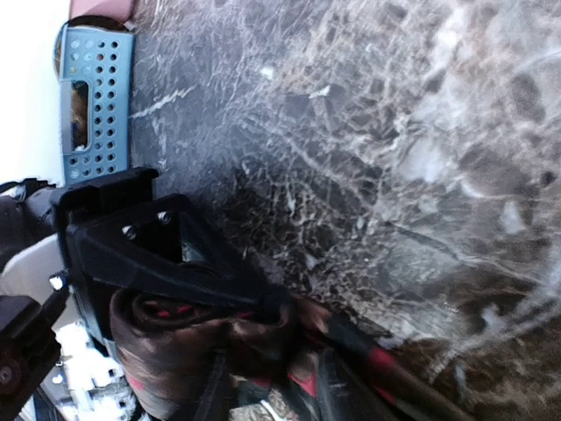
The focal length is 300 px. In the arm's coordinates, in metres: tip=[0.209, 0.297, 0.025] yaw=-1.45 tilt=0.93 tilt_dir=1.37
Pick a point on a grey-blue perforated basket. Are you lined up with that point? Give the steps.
Grey-blue perforated basket: pixel (96, 56)
Where the gripper would land if lowered vertically: (273, 363)
Error right in the picture ≈ -0.283 m
Error up in the picture ≈ 0.189 m
Picture right, in the arm's axes = (cos(yaw), sin(yaw)) = (cos(-1.45), sin(-1.45)) = (0.121, -0.993)
Picture up, in the arm's axes = (-sin(yaw), cos(yaw)) = (0.993, 0.121)
Move = error right × picture right + error up × picture up = -0.283 × (0.121, -0.993) + 0.189 × (0.993, 0.121) = (0.153, 0.304) m
Target = tip + move = (0.209, 0.297) + (0.153, 0.304) = (0.362, 0.601) m
Length of the move = √(0.153² + 0.304²) = 0.340 m
Lined up (within 0.02 m)? 0.340 ≥ 0.02, so no
